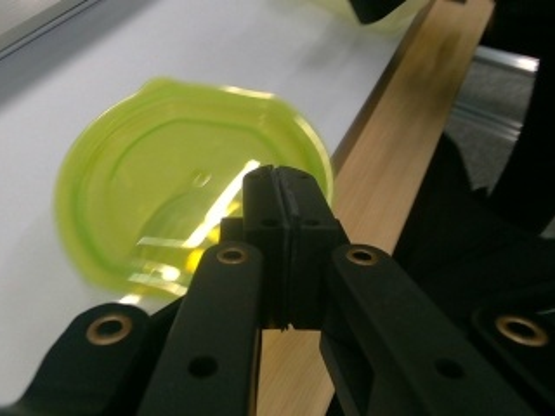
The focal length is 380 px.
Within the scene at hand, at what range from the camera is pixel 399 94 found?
30.8 centimetres

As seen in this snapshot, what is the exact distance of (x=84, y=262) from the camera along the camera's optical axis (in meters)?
0.15

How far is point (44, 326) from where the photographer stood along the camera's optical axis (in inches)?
6.54

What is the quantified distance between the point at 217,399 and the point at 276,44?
305 mm

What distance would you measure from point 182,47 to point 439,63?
22.0cm

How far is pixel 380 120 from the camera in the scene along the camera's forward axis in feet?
0.94

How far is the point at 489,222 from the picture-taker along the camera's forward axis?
28.8 cm

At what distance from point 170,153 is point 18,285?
0.10 m

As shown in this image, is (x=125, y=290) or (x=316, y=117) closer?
(x=125, y=290)

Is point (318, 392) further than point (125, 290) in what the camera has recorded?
Yes

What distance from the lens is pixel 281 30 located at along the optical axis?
319mm

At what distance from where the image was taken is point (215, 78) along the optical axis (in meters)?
0.28

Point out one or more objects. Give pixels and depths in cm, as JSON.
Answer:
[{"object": "wooden strip", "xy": [392, 130], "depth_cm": 28.3}, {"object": "yellow-green lid", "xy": [169, 189], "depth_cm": 17.2}]

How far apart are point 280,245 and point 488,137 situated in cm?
113.1

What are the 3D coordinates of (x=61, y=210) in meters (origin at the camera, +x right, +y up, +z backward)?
(-0.093, -0.001, -0.155)

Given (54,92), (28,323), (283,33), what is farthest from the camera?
(283,33)

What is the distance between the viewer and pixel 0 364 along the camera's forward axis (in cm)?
15.5

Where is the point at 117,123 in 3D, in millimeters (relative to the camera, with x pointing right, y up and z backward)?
(-76, 40, -173)
